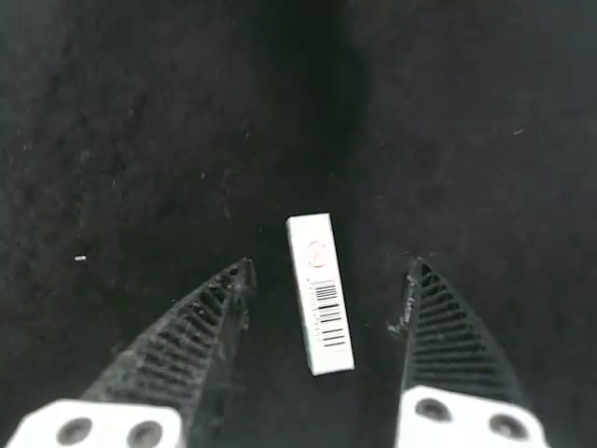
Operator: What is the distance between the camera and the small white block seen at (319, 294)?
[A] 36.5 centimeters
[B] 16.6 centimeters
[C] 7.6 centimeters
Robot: B
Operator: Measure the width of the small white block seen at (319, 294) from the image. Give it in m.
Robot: 0.017 meters
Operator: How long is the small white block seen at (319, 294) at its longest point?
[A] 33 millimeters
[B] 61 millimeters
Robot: B
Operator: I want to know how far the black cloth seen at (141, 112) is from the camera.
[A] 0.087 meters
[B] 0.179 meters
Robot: B
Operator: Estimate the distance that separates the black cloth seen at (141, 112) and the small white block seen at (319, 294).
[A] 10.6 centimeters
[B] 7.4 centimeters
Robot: A
